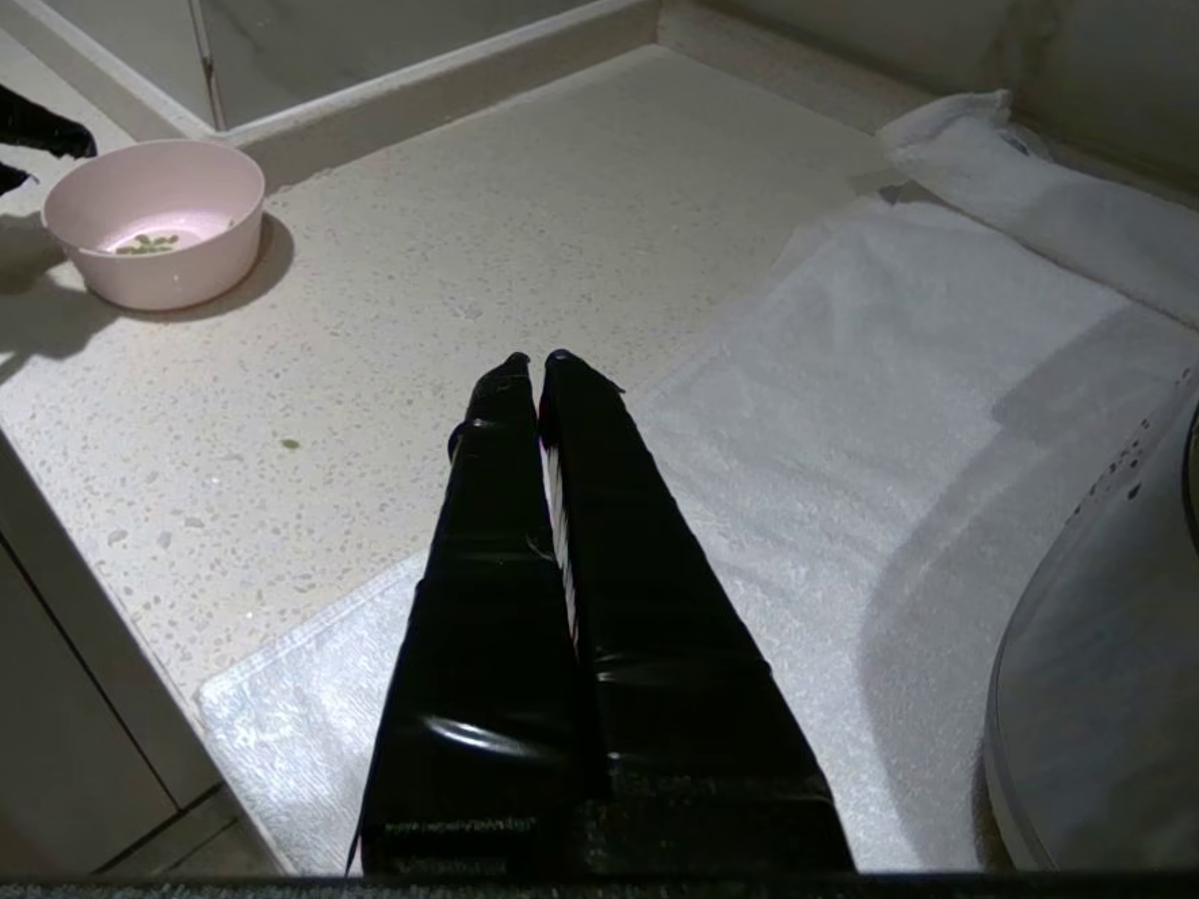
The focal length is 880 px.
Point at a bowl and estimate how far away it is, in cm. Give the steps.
Location: (152, 217)
Opposite edges: (44, 224), (259, 224)
Apparent size = 259 - 44 = 215 px
Physical size ~ 11.9 cm
Depth = focal length * physical size / apparent size = 880 * 11.9 / 215 = 48.7 cm
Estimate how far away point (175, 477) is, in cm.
40.0
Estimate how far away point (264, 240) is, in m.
0.53
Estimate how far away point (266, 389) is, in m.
0.44
